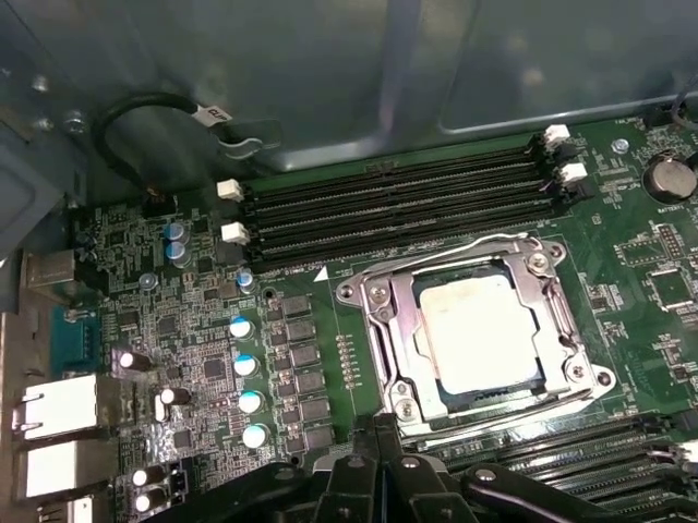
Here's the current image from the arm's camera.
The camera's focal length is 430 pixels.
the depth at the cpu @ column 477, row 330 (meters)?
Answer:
0.171 m
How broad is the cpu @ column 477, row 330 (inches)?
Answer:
1.8 in
